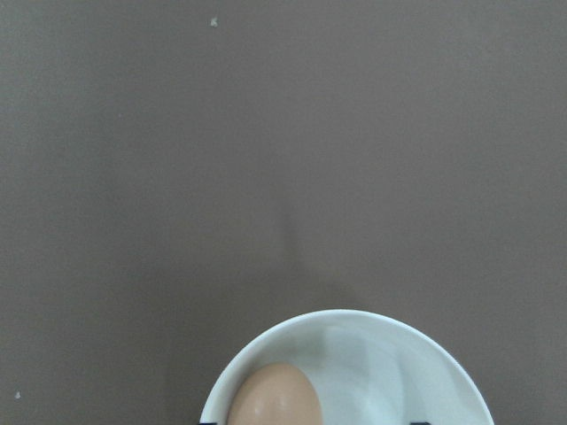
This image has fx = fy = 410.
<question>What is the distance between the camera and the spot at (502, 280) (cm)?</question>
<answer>20.9 centimetres</answer>
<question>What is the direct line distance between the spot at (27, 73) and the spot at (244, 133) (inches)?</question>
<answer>5.5 inches</answer>
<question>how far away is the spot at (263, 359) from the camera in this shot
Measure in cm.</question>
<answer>18.8 centimetres</answer>
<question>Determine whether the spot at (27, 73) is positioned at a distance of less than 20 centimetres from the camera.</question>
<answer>No</answer>
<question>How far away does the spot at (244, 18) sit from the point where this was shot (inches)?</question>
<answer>9.5 inches</answer>
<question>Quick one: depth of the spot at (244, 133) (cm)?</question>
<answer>23.2 centimetres</answer>
